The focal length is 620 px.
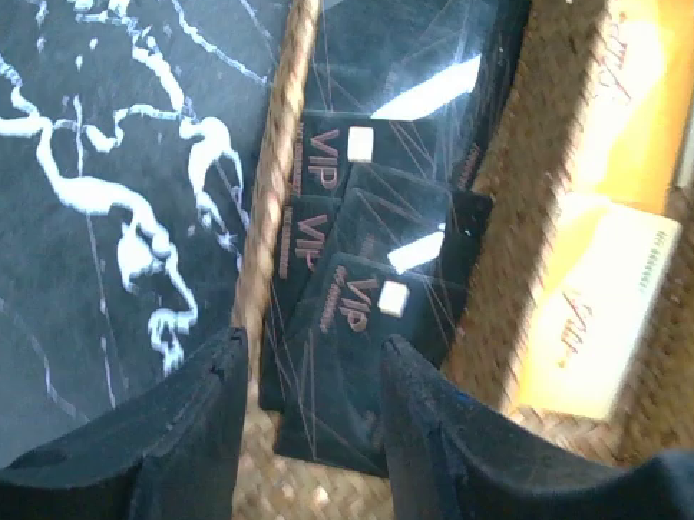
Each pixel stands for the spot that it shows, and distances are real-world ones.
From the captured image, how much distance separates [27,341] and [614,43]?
0.800 ft

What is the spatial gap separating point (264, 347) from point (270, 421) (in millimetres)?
30

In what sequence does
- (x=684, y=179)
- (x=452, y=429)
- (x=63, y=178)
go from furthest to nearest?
(x=684, y=179) → (x=63, y=178) → (x=452, y=429)

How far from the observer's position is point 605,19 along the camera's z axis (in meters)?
0.181

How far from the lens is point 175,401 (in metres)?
0.096

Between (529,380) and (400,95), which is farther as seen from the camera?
(529,380)

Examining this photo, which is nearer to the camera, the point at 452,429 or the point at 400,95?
the point at 452,429

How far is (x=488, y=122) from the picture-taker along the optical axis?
234 mm

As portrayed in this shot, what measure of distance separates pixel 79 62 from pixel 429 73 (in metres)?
0.125

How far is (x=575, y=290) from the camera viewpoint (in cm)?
24.3

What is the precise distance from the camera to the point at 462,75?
230mm

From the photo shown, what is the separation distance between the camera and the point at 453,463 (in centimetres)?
7.3

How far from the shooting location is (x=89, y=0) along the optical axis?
0.705 feet

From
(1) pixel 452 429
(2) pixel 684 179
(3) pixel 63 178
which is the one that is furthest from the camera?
(2) pixel 684 179

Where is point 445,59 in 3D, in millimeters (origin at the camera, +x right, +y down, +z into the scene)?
(35, -73, 228)

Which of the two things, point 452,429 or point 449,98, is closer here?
point 452,429

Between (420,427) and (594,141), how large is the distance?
0.595ft

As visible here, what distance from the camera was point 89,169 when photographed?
222 mm

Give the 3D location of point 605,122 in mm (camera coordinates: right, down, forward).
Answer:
(96, -51, 236)

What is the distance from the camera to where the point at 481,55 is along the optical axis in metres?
0.231

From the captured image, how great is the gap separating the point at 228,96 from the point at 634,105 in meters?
0.151

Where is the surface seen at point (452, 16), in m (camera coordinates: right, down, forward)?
(0.038, -0.088, 0.227)

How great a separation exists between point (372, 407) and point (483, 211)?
3.36 inches
